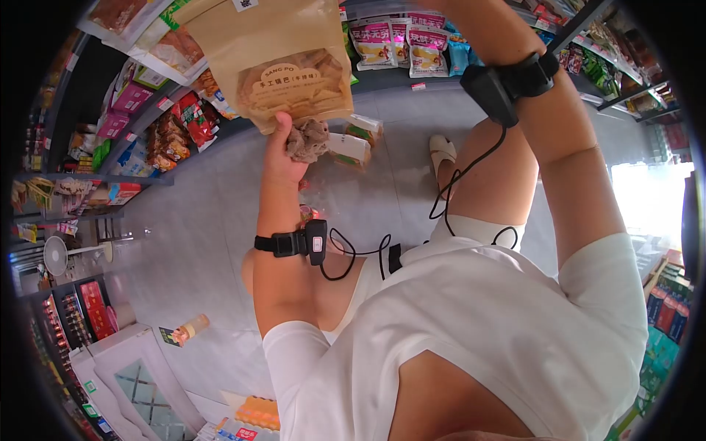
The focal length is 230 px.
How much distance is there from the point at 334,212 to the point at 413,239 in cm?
31.0

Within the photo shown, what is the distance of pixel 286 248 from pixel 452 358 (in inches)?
10.28

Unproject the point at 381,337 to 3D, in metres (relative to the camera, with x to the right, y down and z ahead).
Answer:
(0.029, 0.130, 0.249)

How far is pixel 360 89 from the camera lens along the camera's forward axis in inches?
28.24

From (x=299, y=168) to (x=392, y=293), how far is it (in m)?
0.23

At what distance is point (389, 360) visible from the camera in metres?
0.20

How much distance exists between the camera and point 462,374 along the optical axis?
6.22 inches

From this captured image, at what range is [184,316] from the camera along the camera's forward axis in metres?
0.96

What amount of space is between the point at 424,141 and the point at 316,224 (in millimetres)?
719

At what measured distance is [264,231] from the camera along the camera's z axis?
321mm

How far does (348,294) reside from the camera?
1.433 ft

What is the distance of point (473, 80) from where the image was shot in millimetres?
146

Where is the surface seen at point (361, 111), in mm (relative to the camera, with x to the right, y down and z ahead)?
(21, -462, 799)

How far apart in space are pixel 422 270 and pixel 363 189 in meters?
0.55

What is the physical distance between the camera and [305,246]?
0.35 meters

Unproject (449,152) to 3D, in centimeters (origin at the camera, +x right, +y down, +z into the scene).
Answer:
(34.0, -28.1, 74.3)

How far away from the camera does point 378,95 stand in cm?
73.6
